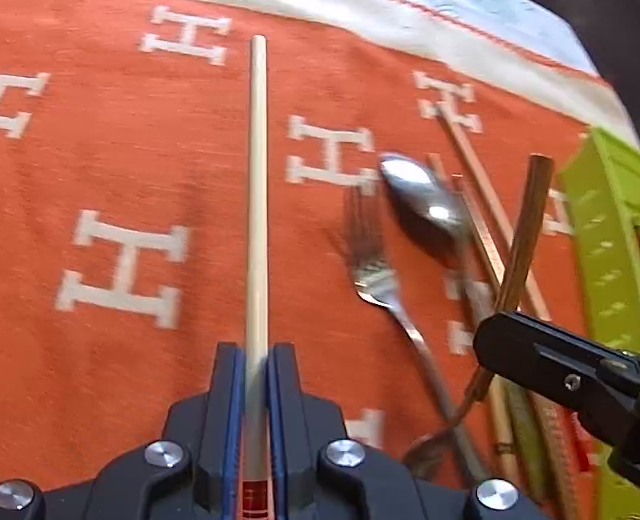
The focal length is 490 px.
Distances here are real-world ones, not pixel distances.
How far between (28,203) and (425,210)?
186 millimetres

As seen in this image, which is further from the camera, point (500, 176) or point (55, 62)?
point (500, 176)

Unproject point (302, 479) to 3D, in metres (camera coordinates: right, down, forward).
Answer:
(-0.002, 0.037, 0.078)

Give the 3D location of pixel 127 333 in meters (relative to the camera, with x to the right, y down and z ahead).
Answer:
(-0.072, 0.028, 0.175)

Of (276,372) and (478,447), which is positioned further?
(478,447)

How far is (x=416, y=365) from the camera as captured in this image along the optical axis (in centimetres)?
21.7

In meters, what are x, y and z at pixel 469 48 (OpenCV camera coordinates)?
(0.125, -0.167, 0.362)

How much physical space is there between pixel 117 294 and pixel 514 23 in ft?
1.52

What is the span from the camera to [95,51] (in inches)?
8.88

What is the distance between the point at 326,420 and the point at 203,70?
0.690 ft

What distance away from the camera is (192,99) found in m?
0.23

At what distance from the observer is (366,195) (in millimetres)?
248

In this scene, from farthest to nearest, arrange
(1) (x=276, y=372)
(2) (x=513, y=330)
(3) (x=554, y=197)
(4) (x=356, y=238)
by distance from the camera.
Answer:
(3) (x=554, y=197)
(4) (x=356, y=238)
(2) (x=513, y=330)
(1) (x=276, y=372)

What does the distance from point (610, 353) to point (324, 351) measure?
114 millimetres

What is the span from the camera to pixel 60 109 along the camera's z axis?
0.665 feet

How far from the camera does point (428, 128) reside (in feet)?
0.96

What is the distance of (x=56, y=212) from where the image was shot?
0.18 m

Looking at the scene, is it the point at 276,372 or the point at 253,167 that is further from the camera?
the point at 253,167

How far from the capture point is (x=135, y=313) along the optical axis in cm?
17.9

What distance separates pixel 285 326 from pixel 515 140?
0.23 m

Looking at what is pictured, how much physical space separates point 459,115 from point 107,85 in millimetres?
220

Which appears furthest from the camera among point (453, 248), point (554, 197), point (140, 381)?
point (554, 197)

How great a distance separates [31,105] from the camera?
0.20 meters
